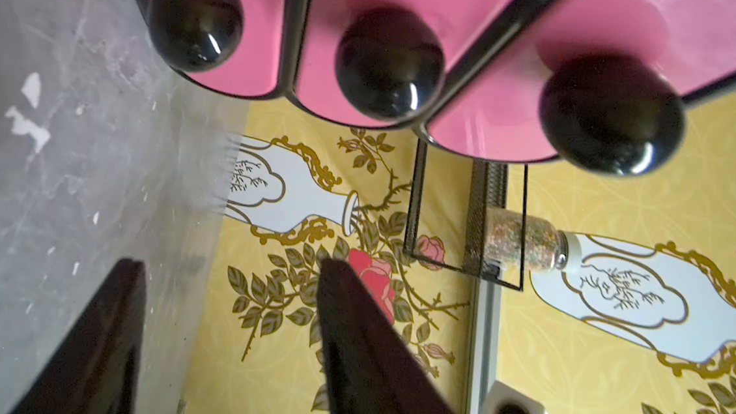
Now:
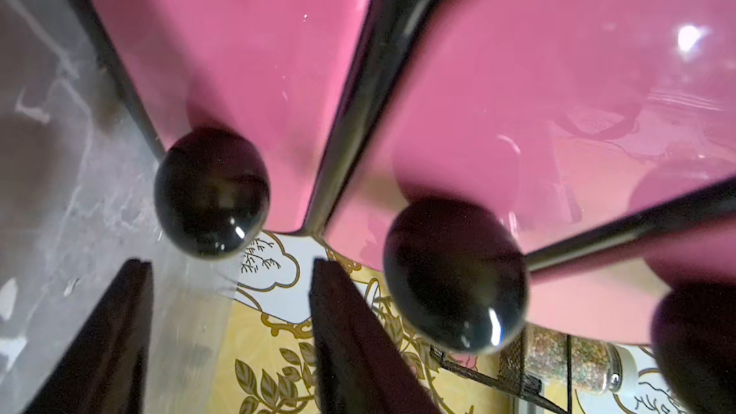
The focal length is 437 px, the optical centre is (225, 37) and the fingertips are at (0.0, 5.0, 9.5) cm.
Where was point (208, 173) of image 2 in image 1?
out of view
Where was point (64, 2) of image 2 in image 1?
out of view
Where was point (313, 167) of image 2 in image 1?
[280, 2]
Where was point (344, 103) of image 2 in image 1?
out of view
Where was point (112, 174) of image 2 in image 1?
[110, 23]
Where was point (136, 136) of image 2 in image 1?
out of view
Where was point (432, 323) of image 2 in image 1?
[373, 99]
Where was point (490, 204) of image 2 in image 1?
[416, 7]
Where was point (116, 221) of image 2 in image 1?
[116, 70]
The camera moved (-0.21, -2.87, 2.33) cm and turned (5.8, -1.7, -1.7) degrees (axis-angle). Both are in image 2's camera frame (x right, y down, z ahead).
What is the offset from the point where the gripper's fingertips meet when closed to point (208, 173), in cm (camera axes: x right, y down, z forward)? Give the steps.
Same point in image 1: out of view, so can't triangulate
Depth ≈ 10.5 cm
Right of the camera ≈ -0.4 cm
Down from the camera ≈ 3.1 cm
Offset = (right, down, depth) - fingertips = (-0.4, 3.1, 10.5) - (0.0, 5.0, 9.5) = (-0.4, -1.9, 1.0) cm
Between the fingers? no
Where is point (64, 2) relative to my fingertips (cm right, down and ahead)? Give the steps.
Same point in image 1: out of view, so can't triangulate
Depth ≈ 8.9 cm
Right of the camera = (x - centre x) · depth / focal length = (64 - 225) · 8.9 / 437 = -3.3 cm
Down from the camera = (y - centre y) · depth / focal length = (2 - 37) · 8.9 / 437 = -0.7 cm
Offset = (right, down, depth) - fingertips = (-3.3, -0.7, 8.9) - (0.0, 5.0, 9.5) = (-3.3, -5.7, -0.6) cm
Between the fingers? no
